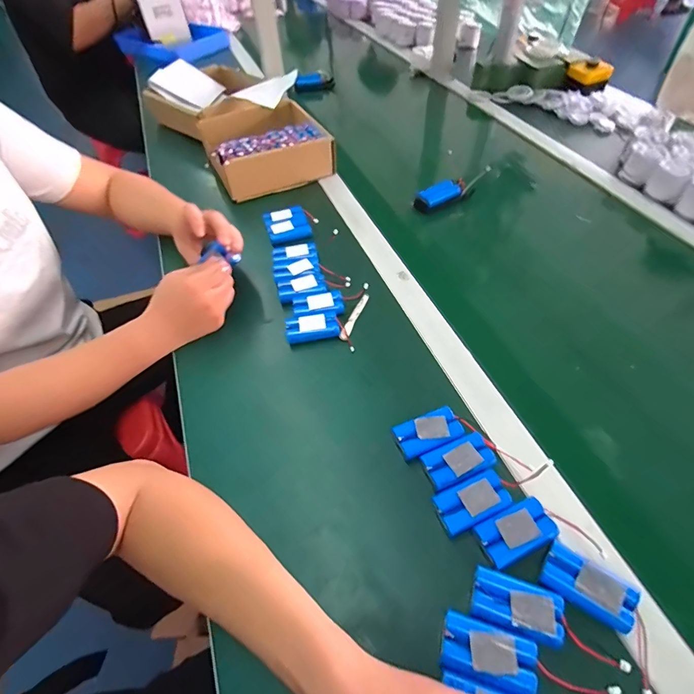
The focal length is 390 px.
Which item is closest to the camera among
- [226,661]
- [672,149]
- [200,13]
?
[226,661]

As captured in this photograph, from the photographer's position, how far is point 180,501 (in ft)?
1.064

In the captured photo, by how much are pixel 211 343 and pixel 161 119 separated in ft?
2.240

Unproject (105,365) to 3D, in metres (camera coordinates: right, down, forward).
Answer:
(-0.287, 0.022, 0.466)

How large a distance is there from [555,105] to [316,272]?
0.755 m

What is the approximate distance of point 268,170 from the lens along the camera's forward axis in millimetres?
688

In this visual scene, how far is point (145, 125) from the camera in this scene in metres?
0.921

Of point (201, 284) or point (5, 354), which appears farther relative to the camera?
point (5, 354)

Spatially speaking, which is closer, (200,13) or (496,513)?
(496,513)

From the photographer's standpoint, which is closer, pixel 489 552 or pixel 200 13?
pixel 489 552

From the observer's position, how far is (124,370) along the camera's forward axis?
47.9cm

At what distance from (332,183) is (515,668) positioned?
2.379 feet

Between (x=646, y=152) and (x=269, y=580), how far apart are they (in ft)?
2.787

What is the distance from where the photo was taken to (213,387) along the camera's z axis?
48.9cm

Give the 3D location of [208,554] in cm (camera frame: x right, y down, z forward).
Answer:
(-10.7, 16.1, 30.4)

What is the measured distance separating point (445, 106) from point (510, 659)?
1.252 m

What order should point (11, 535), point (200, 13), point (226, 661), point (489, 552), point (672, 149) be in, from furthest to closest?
1. point (200, 13)
2. point (672, 149)
3. point (226, 661)
4. point (489, 552)
5. point (11, 535)

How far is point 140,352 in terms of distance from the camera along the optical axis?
0.479 meters

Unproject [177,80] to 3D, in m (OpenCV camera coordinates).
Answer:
(-0.403, -0.631, 0.929)

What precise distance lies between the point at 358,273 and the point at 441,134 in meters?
0.852

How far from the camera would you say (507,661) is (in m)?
0.281

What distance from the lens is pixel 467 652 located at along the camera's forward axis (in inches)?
11.32

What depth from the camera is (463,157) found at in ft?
3.892
